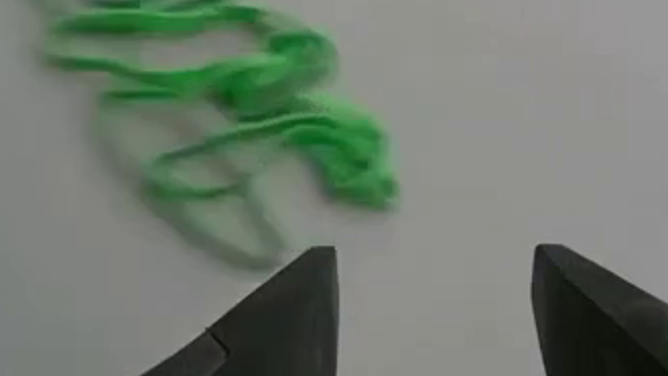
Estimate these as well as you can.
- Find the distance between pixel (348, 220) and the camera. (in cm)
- around 22.9 centimetres
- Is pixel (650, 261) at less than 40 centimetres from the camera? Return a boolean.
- true
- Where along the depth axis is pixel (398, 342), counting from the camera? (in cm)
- around 21.6 centimetres
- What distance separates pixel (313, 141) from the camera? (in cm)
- around 23.2 centimetres
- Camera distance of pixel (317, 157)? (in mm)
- around 229 millimetres
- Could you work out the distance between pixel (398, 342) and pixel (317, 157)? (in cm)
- around 6.7 centimetres
